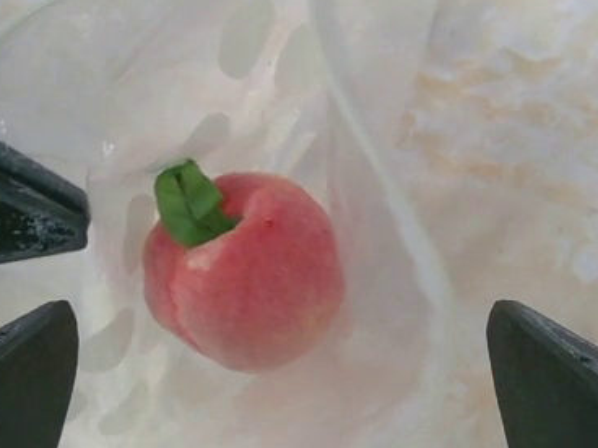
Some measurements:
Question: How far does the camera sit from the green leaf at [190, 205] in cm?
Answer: around 22.3 centimetres

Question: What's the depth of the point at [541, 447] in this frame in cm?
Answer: around 11.7 centimetres

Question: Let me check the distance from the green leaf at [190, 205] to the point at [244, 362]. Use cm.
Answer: around 5.8 centimetres

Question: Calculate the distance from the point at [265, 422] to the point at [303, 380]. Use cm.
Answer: around 2.6 centimetres

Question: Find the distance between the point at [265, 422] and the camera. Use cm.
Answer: around 32.3 centimetres

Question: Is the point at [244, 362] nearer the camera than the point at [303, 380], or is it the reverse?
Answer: the point at [244, 362]

